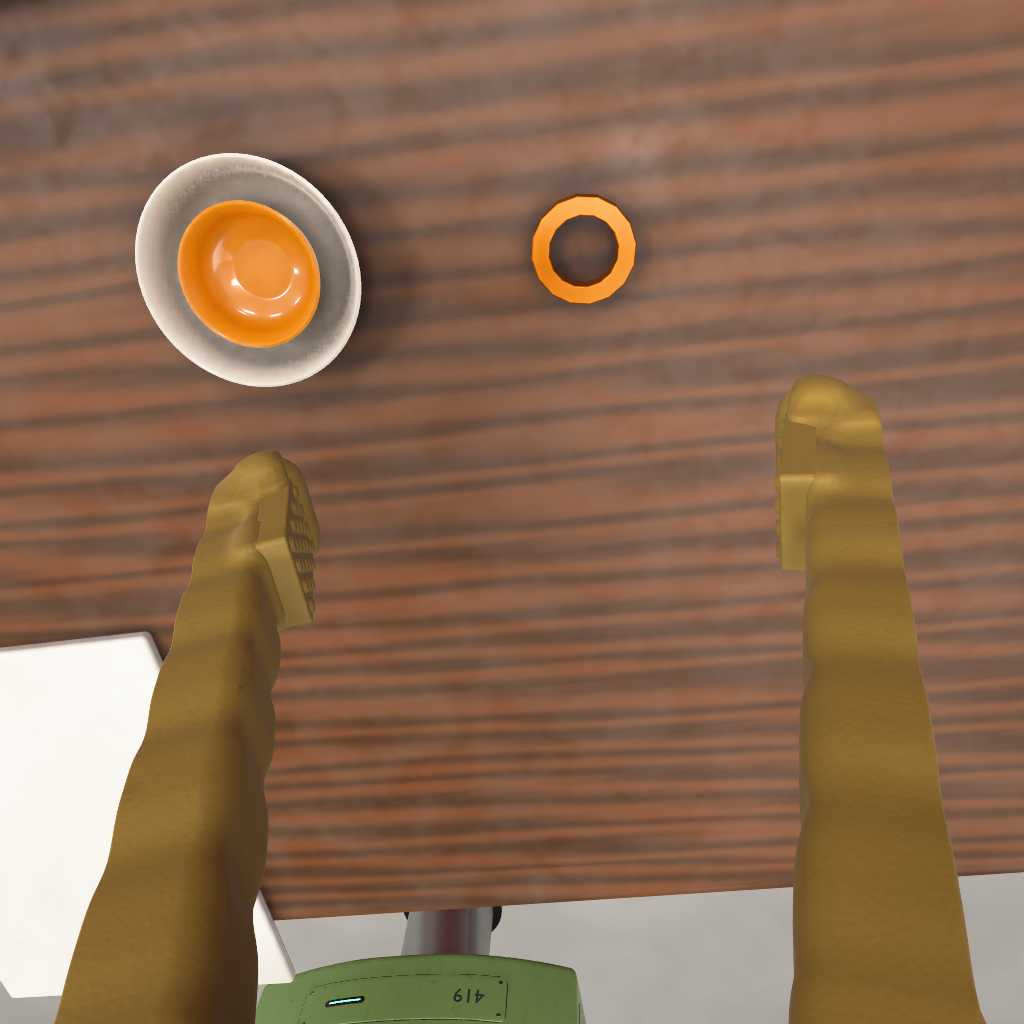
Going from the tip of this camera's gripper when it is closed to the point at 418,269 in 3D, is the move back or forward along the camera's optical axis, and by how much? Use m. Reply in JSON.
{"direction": "forward", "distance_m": 0.287}

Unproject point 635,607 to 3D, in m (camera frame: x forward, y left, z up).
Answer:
(0.552, -0.084, -0.065)

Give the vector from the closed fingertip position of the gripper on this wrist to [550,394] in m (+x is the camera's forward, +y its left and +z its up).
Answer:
(0.316, -0.018, 0.061)

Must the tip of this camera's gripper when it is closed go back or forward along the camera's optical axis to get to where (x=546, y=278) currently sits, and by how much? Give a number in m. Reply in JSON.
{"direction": "forward", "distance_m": 0.272}

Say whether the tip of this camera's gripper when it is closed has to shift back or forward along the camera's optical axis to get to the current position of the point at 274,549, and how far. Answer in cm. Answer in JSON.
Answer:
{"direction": "back", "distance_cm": 3.3}

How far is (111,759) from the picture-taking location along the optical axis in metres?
0.62

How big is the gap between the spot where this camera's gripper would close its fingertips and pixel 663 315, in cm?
31.9

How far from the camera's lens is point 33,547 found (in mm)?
557

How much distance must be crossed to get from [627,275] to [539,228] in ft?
0.18

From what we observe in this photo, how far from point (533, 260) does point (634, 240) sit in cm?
5.5

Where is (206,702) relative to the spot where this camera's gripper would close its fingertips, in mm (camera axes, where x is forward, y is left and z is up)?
(-71, 44, -33)

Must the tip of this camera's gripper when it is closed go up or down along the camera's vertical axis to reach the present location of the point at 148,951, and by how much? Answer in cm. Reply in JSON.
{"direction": "down", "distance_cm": 4.7}

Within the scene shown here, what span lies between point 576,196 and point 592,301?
5.5 cm

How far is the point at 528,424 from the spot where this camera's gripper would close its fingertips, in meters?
0.33

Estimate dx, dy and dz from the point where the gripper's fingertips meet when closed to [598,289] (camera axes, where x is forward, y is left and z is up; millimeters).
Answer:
(273, -42, 112)

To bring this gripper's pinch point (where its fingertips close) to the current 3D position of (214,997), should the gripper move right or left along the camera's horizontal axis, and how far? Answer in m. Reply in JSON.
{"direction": "left", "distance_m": 0.030}

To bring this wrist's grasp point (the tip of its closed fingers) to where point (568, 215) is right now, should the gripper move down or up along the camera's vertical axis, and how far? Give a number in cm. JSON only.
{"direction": "up", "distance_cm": 14.7}

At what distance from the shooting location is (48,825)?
25.98 inches

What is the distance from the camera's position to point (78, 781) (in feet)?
2.09

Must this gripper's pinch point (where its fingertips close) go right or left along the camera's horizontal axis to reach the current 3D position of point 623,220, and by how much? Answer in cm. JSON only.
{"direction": "right", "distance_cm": 5.3}
